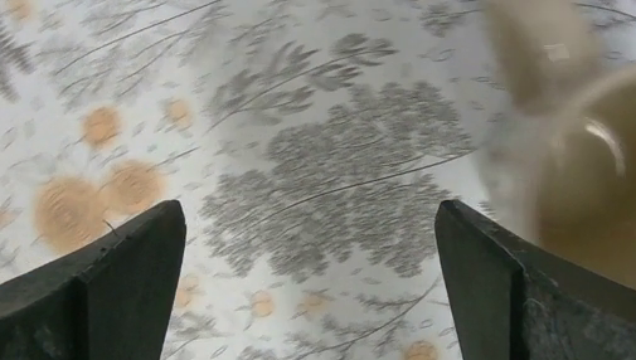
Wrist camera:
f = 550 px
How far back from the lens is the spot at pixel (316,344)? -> ~0.315 m
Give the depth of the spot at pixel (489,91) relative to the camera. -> ~0.288 m
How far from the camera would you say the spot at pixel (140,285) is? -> ~0.115 m
